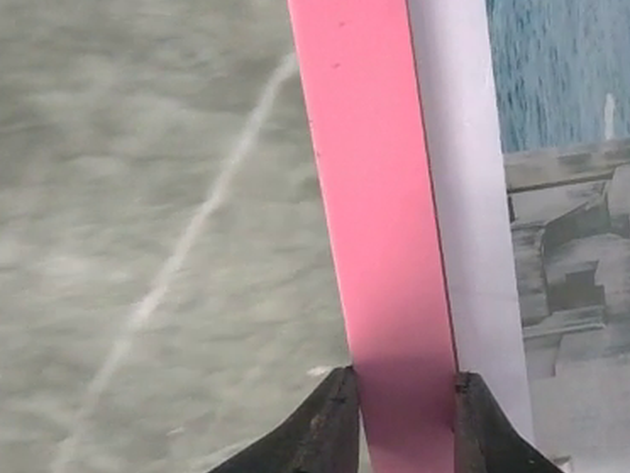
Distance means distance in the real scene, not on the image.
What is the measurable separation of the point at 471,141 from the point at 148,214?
0.099 m

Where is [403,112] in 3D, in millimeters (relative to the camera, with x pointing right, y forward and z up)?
(16, 131, 22)

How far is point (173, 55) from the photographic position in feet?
0.628

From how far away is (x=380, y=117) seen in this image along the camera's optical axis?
0.431 ft

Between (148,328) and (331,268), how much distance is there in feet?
0.182

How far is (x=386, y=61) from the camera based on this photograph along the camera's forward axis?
12.9cm

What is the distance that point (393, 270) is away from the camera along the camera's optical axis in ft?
0.453

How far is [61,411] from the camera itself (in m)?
0.226

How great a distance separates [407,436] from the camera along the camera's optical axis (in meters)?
0.146

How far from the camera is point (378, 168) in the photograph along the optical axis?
134 mm

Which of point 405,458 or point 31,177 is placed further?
point 31,177

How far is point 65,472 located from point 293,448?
0.157m

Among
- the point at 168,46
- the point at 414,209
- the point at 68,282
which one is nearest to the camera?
the point at 414,209

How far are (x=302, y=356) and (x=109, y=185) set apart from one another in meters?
0.068

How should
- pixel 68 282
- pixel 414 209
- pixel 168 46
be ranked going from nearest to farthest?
pixel 414 209 < pixel 168 46 < pixel 68 282

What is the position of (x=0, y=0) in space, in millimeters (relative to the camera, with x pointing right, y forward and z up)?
(-75, 197, 57)

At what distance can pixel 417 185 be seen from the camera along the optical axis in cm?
13.4

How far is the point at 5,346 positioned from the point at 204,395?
0.058 m

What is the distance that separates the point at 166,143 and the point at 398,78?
0.085m

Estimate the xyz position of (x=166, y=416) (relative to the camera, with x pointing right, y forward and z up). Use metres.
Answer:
(-0.042, 0.219, -0.052)

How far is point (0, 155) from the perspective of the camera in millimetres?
208

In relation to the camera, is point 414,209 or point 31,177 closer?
point 414,209

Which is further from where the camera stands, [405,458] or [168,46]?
[168,46]
